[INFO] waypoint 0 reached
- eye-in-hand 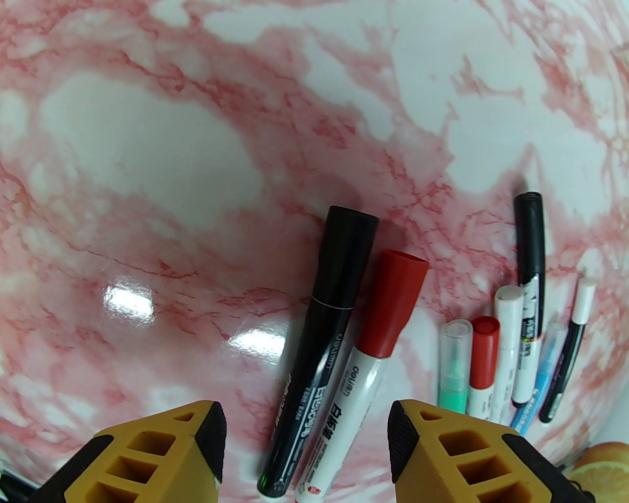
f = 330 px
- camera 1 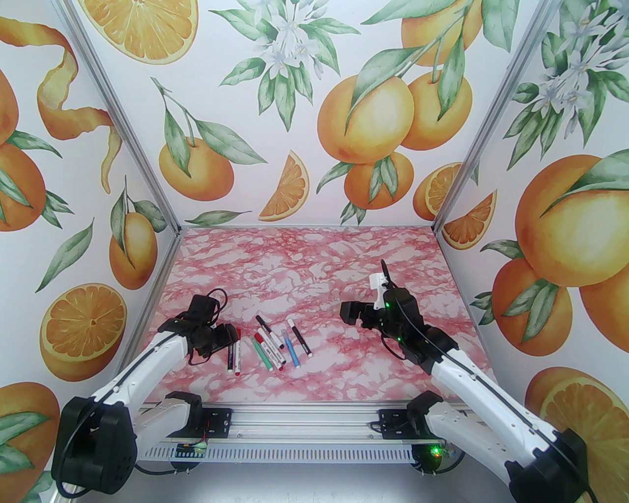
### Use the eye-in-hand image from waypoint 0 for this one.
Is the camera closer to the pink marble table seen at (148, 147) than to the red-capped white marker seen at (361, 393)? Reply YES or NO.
YES

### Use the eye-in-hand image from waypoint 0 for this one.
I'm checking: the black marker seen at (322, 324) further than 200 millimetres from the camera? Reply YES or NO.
NO

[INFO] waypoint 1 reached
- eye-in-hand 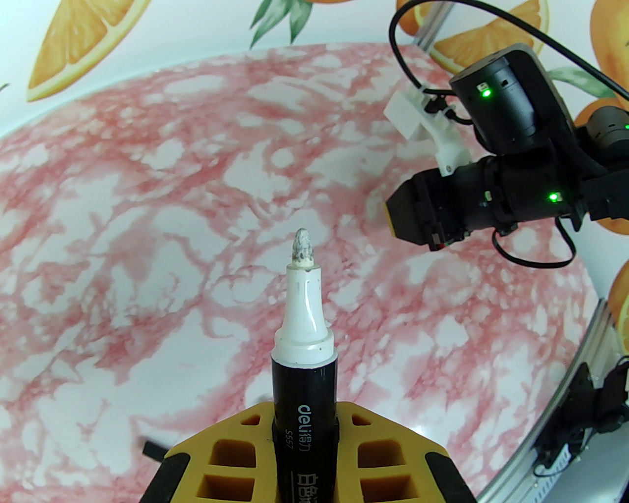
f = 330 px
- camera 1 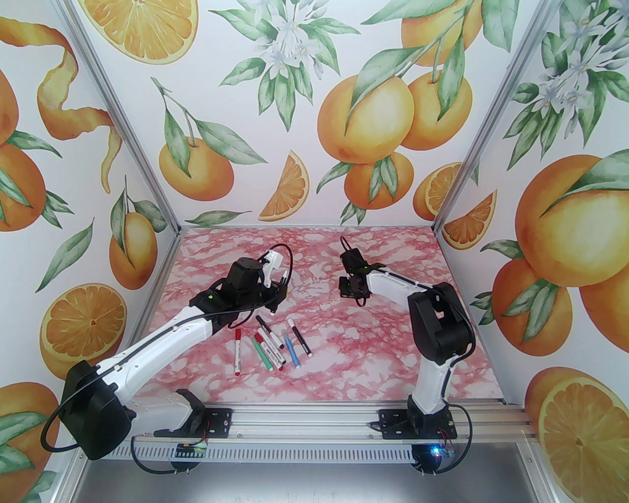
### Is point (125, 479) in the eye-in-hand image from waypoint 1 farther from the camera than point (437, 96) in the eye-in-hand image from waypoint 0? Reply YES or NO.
YES

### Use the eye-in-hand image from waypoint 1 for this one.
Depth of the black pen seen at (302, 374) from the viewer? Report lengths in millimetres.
64 millimetres

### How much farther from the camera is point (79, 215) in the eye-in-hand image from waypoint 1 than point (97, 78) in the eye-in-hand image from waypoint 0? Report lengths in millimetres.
204 millimetres

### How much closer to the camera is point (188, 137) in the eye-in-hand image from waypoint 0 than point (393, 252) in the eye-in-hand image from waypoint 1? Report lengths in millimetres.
266 millimetres

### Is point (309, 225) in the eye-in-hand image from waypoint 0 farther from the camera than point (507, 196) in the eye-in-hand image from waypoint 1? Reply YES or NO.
NO

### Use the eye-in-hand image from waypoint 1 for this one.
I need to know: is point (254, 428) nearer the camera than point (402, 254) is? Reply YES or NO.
YES

